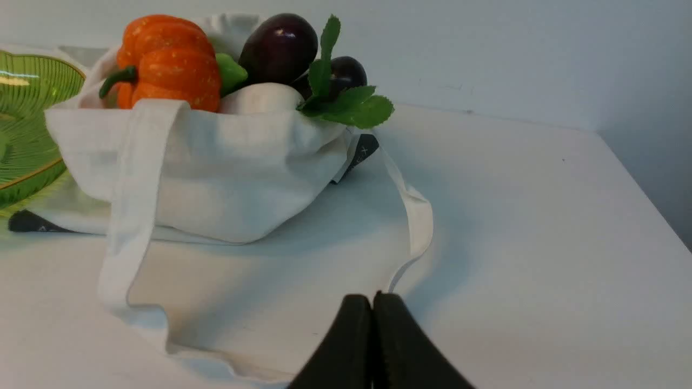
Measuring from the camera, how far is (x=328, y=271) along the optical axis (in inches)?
13.44

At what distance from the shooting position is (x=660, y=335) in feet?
1.142

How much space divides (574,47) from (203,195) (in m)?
0.488

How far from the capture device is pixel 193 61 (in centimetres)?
31.3

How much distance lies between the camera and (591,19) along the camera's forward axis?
0.568 m

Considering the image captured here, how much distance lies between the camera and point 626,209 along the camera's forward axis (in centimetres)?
48.8

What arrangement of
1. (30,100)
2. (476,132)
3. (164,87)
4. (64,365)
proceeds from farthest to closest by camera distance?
(476,132) > (30,100) > (164,87) > (64,365)

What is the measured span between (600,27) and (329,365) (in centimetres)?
62.3

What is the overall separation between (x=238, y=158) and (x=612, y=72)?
20.12 inches

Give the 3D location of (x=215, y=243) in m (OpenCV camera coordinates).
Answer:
(-0.091, 0.031, 0.345)

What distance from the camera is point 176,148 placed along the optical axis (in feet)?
0.982

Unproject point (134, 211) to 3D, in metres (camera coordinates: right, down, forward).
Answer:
(-0.112, 0.006, 0.262)

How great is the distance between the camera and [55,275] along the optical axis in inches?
11.63

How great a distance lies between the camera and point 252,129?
0.310 meters

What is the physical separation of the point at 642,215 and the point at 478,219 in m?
0.183

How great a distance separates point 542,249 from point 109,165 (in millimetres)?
332

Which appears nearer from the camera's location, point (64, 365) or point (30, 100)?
point (64, 365)

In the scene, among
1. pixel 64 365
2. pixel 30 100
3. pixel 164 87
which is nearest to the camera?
pixel 64 365

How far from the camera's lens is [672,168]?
0.695 metres

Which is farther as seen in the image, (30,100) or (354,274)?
(30,100)

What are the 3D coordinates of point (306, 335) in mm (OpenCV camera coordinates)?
(-23, 82, 294)

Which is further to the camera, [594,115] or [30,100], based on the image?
[594,115]

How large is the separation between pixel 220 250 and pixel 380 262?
11.4 centimetres
